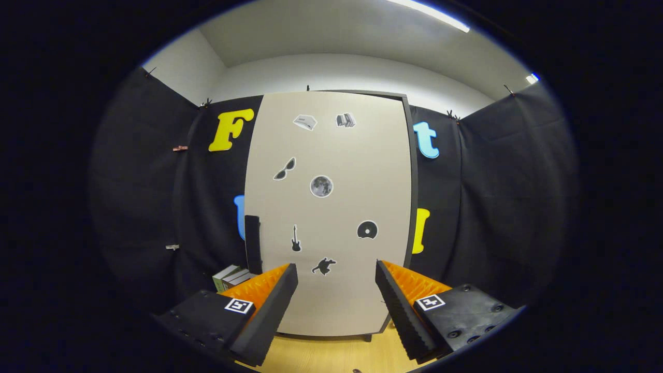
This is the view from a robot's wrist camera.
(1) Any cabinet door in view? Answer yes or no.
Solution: yes
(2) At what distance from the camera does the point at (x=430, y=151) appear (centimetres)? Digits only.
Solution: 87.0
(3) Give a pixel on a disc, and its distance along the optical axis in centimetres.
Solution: (x=367, y=229), 34.6 cm
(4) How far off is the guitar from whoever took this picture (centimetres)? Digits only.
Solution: 32.9
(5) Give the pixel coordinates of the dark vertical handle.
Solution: (x=253, y=243)
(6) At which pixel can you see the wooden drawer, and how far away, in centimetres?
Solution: not found
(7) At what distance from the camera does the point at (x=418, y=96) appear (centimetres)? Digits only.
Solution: 96.0
